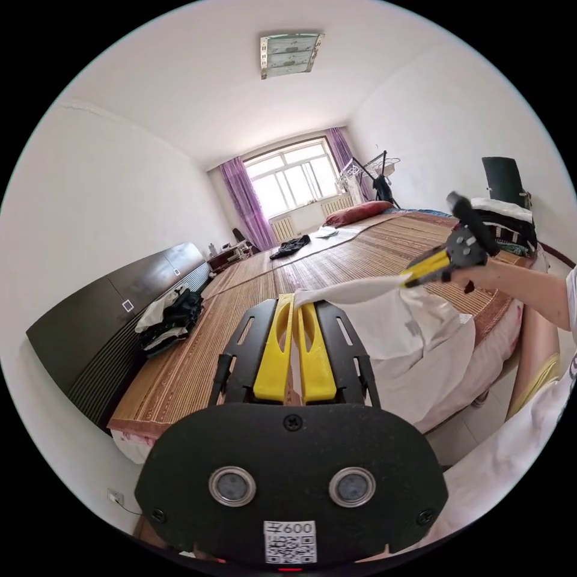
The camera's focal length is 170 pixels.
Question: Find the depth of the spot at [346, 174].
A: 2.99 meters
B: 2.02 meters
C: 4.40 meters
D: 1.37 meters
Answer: A

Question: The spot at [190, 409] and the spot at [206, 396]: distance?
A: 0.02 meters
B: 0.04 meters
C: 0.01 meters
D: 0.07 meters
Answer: D

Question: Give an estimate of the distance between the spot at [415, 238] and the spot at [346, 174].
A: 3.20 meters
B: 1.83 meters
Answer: A

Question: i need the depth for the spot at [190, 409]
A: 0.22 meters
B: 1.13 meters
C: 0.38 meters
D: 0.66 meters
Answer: C

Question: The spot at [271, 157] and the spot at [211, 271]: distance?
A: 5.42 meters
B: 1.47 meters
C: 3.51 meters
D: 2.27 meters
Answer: C

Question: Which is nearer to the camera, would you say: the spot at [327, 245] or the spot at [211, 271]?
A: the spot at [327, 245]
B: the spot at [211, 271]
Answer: A

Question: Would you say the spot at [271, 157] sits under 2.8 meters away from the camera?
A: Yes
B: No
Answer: B

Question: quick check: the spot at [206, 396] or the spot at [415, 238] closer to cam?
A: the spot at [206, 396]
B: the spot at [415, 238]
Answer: A

